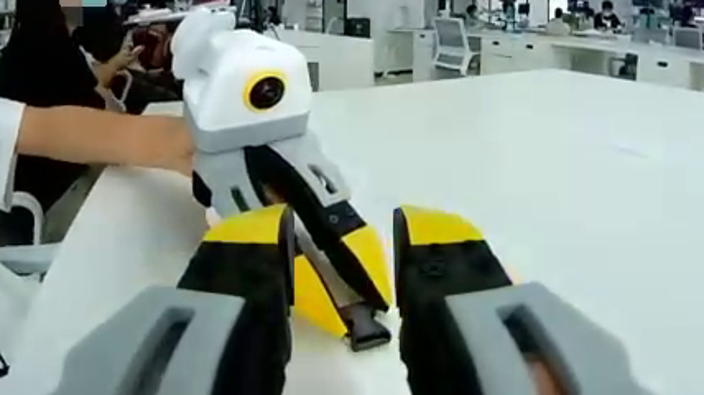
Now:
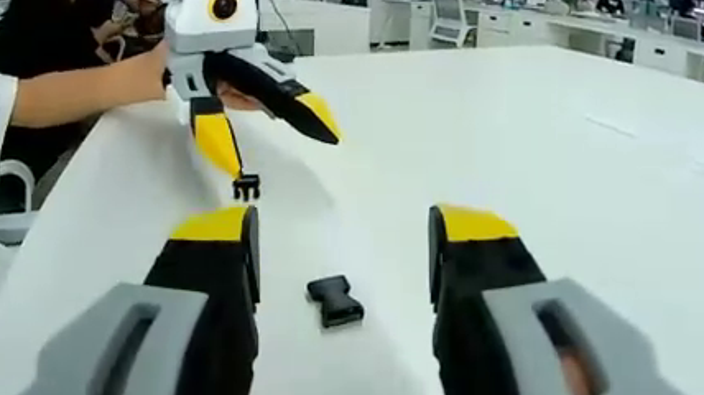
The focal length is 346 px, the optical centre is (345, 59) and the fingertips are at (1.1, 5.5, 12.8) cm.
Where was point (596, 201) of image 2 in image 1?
[604, 220]
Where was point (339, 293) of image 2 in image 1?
[367, 318]
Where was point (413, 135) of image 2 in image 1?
[424, 166]
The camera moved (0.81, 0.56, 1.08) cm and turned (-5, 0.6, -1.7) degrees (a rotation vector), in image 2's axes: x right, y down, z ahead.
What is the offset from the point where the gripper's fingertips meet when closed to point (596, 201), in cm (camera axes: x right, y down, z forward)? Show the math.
Match in image 1: (604, 220)
Lens distortion: too large to triangulate
Estimated depth ≈ 19.6 cm
Right of the camera ≈ 19.1 cm
Down from the camera ≈ 10.9 cm
From the fingertips = (right, down, depth) - fingertips = (19.1, 10.9, 19.6) - (1.1, 5.5, 12.8) = (18.0, 5.4, 6.8) cm
Would closing now pinch that exact spot? no
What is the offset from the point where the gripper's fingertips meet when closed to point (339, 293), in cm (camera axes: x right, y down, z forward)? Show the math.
Match in image 1: (367, 318)
Lens distortion: too large to triangulate
Estimated depth ≈ 13.3 cm
Right of the camera ≈ -0.3 cm
Down from the camera ≈ 10.8 cm
From the fingertips = (right, down, depth) - fingertips = (-0.3, 10.8, 13.3) - (1.1, 5.5, 12.8) = (-1.4, 5.3, 0.5) cm
Would closing now pinch that exact spot? no
